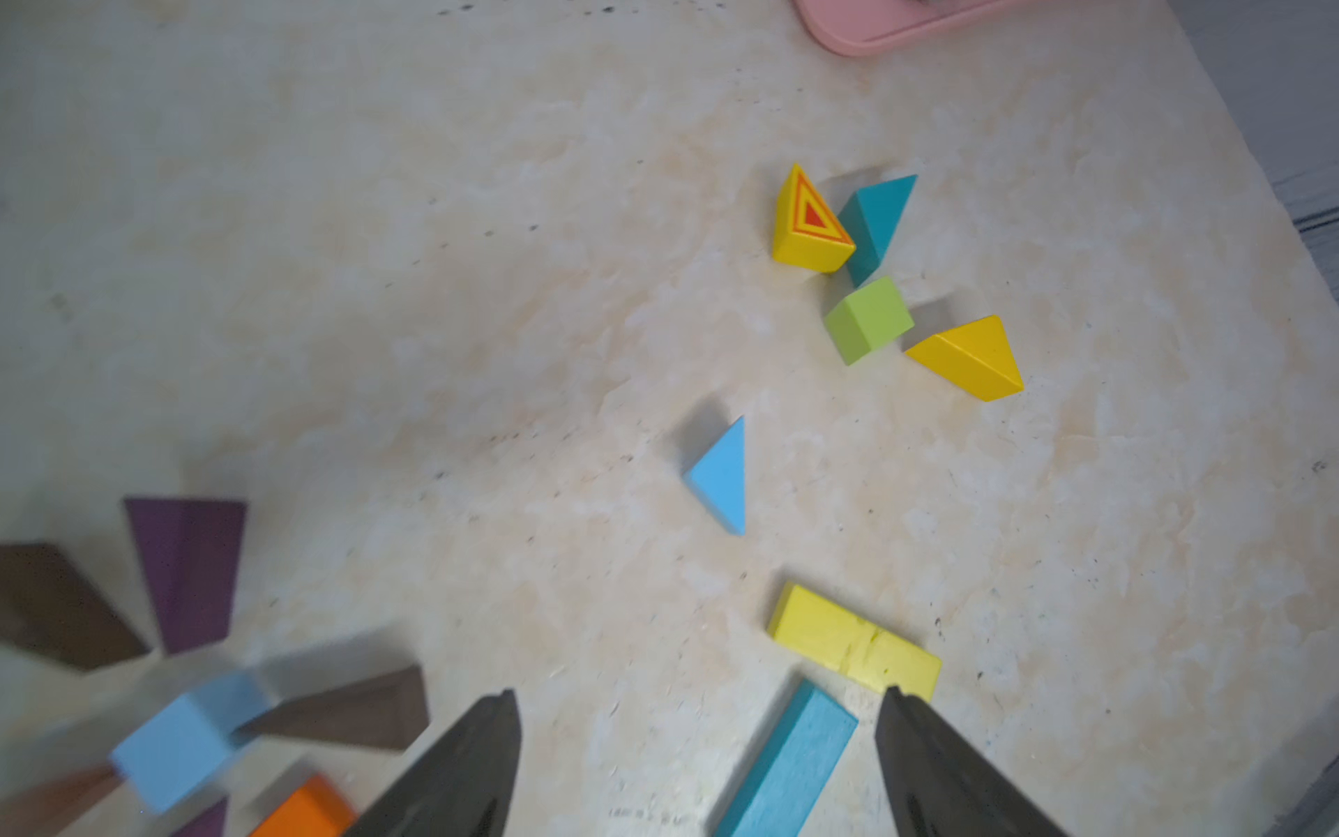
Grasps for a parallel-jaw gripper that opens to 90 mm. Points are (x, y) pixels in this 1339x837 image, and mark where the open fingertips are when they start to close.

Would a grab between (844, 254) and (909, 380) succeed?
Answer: No

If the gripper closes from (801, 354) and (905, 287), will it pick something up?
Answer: Yes

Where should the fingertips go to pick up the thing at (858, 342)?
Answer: [[797, 354], [916, 303]]

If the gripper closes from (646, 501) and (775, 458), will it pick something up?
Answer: Yes

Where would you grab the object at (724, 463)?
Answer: [[662, 480], [755, 477]]

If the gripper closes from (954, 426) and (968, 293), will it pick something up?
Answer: Yes

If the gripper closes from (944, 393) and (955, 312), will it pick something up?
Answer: Yes

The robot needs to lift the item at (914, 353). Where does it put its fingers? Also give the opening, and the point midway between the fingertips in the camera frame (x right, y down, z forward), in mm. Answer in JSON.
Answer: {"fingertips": [[945, 394], [972, 316]], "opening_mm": 49, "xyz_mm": [157, -48, 270]}

